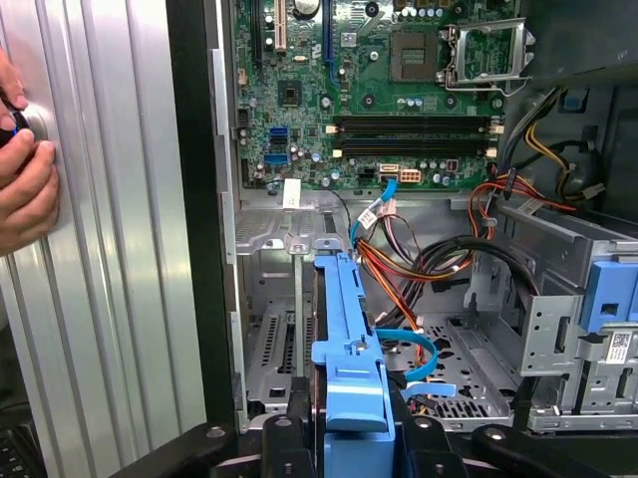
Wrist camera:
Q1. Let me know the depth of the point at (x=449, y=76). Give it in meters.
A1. 0.353 meters

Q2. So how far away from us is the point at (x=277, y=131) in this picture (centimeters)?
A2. 36.4 centimeters

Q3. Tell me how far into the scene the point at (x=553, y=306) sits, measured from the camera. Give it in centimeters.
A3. 26.2 centimeters

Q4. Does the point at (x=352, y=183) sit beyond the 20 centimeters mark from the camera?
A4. yes

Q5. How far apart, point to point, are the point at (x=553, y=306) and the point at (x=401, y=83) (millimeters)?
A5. 227 millimeters

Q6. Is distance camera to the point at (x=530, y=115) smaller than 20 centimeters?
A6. no

